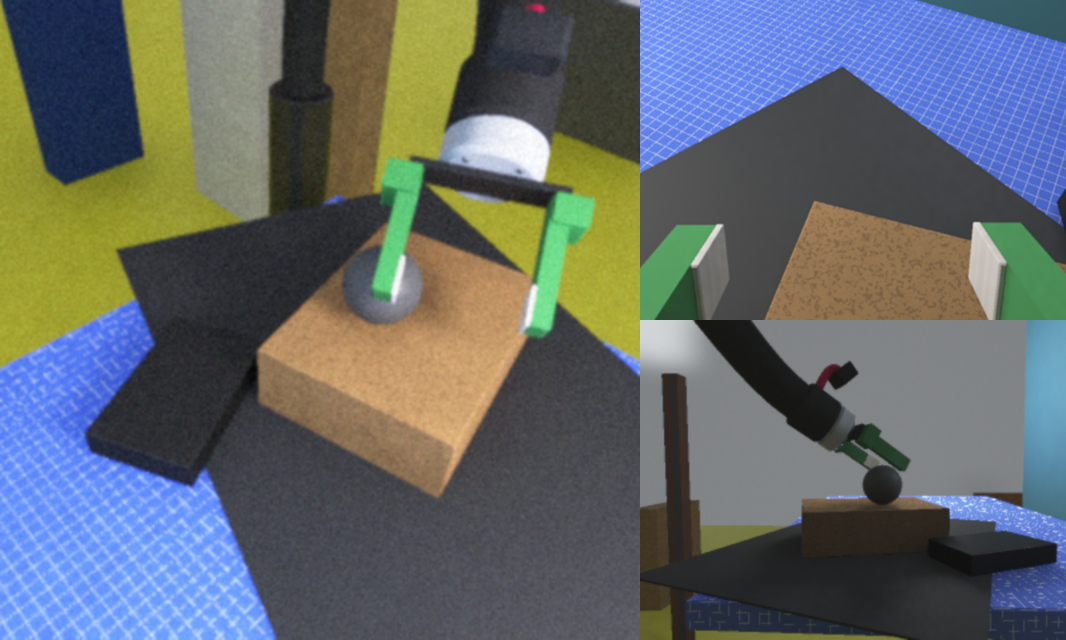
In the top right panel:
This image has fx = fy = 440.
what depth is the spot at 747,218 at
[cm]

28.0 cm

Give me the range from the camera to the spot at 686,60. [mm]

388 mm

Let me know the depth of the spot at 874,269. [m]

0.196 m

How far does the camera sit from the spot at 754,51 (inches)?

15.7 in

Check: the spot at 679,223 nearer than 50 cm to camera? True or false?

true

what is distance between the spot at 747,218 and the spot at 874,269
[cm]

11.4 cm

